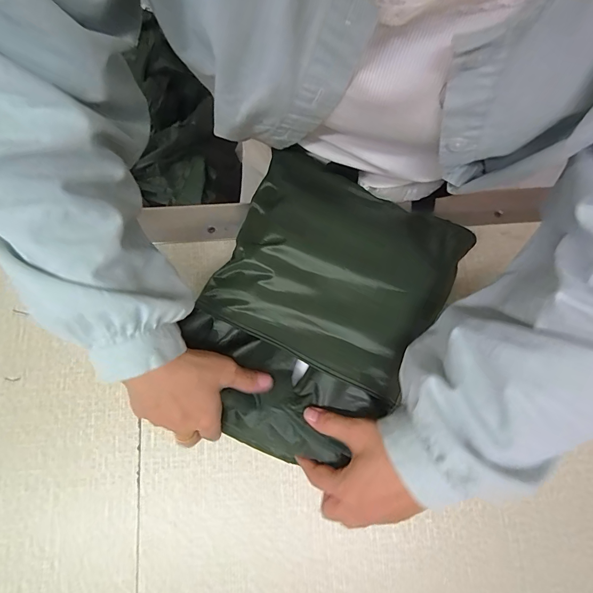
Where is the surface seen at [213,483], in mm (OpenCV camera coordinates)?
(-90, 201, 388)

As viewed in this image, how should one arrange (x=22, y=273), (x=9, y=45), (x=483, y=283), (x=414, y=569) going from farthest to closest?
(x=483, y=283) > (x=414, y=569) > (x=22, y=273) > (x=9, y=45)

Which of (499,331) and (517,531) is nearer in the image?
(499,331)

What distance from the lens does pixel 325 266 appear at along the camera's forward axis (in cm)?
33.6

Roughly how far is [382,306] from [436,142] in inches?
6.23

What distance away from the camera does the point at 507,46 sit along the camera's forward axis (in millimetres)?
168

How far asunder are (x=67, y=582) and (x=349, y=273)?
41.8cm

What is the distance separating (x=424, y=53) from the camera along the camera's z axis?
187 mm

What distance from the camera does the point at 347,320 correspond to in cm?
34.1

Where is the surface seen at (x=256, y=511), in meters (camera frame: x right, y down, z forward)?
(-0.043, 0.227, 0.382)

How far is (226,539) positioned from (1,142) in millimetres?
392

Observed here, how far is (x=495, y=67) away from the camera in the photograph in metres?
0.178

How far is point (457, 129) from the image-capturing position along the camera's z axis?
0.708 feet

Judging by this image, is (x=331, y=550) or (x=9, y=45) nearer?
(x=9, y=45)

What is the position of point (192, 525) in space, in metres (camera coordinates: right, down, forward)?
(-0.109, 0.240, 0.379)

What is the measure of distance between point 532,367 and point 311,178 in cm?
25.6

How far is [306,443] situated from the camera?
327 millimetres

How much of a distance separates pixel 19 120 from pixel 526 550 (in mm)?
566

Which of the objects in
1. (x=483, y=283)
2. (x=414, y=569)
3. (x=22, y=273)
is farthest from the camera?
(x=483, y=283)

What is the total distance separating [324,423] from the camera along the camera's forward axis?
31.6 centimetres

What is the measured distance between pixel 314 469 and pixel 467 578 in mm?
218

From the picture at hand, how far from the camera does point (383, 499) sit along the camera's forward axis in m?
0.272
